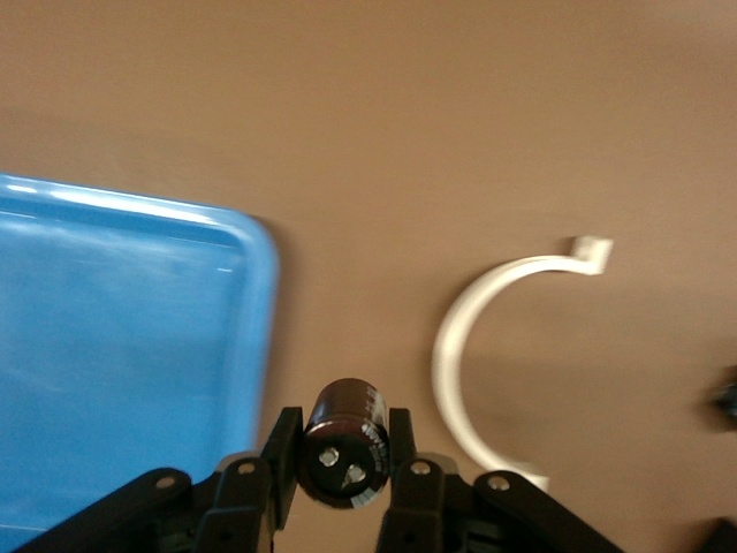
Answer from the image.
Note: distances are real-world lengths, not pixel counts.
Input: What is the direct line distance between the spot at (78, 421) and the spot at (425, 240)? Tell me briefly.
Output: Around 10.8 inches.
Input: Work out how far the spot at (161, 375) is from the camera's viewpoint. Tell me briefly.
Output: Roughly 12.2 inches from the viewpoint.
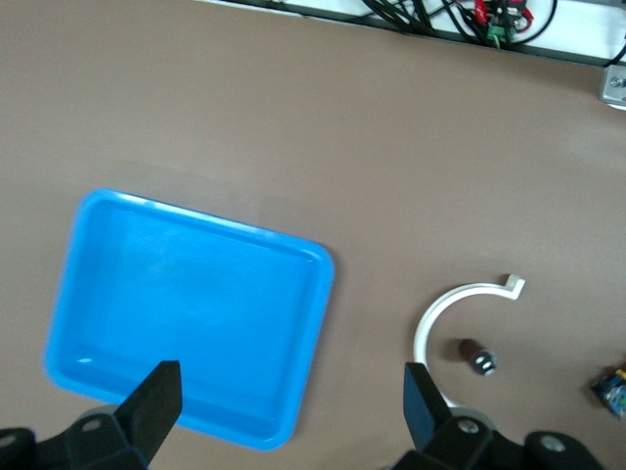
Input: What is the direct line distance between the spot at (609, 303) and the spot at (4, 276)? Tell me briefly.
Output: Around 30.7 inches.
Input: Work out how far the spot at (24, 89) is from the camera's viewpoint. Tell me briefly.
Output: Roughly 19.8 inches from the viewpoint.
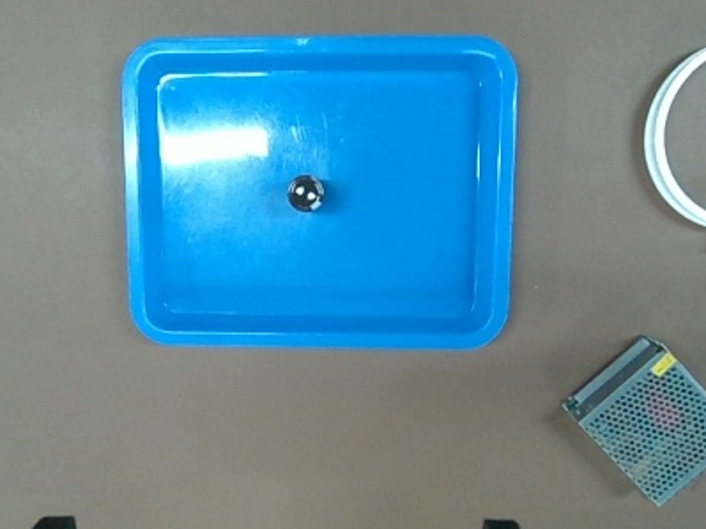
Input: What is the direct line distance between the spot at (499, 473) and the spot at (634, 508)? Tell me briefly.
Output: Around 5.3 inches.
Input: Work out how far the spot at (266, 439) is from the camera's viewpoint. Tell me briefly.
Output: Roughly 25.3 inches from the viewpoint.
